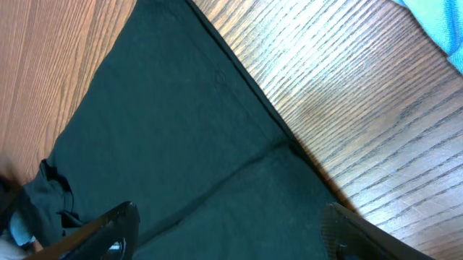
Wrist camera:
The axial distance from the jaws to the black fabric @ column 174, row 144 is 16.5 centimeters.
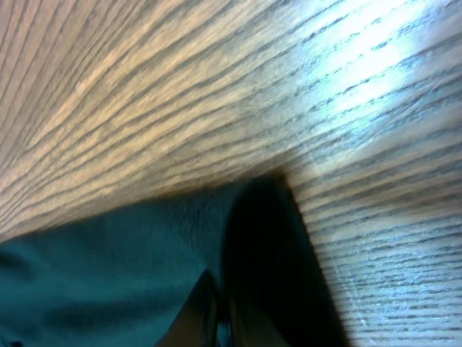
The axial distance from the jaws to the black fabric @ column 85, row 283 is 9.3 centimeters.
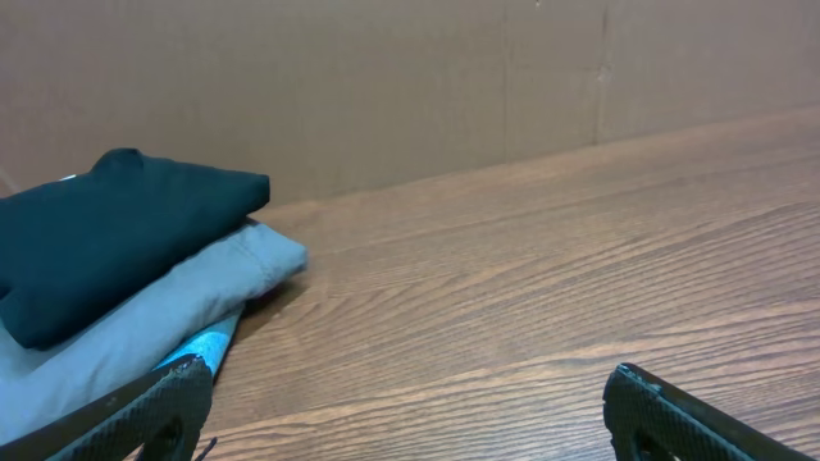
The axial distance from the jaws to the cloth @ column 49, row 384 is 13.0 centimeters.
